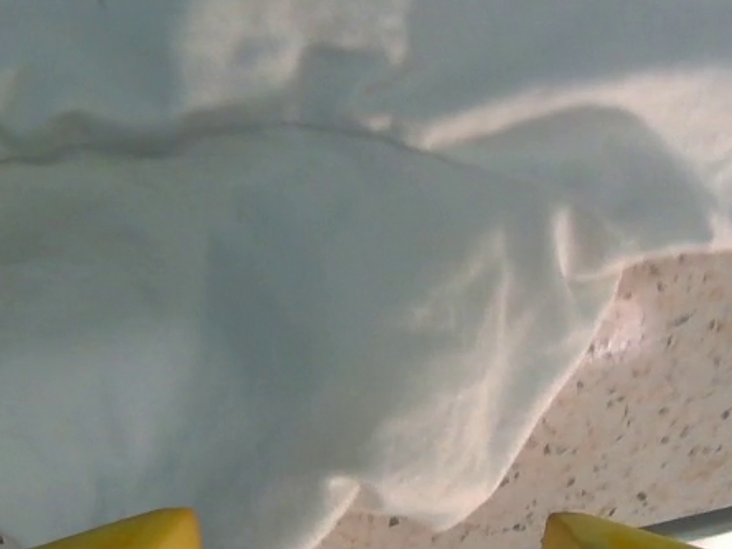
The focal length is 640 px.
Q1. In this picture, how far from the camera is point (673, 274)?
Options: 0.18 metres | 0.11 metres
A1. 0.18 metres

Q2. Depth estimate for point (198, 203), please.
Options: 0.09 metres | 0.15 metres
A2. 0.15 metres

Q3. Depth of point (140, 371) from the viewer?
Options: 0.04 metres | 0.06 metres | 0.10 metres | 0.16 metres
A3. 0.16 metres

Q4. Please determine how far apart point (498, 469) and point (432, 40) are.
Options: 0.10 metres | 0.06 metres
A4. 0.10 metres

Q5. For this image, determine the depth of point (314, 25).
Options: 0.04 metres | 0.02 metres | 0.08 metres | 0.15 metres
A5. 0.15 metres

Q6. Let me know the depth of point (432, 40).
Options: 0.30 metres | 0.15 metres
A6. 0.15 metres

